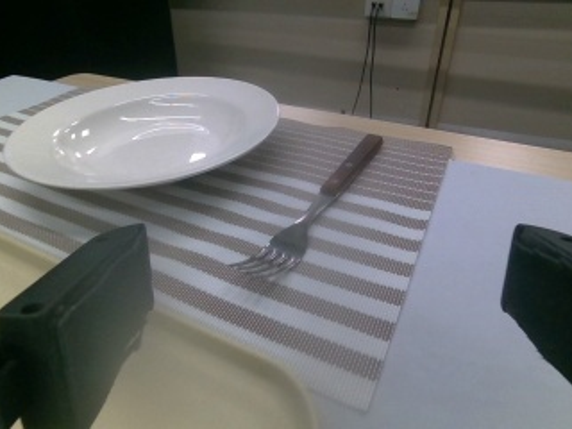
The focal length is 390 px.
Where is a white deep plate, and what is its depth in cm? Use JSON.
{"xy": [145, 133], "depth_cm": 36.2}
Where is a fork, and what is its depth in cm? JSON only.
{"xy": [276, 258], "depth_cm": 22.9}
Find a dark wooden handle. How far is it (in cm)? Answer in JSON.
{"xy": [340, 181], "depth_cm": 28.0}
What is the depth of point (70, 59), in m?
0.95
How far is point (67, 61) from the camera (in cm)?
93.8
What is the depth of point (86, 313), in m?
0.06
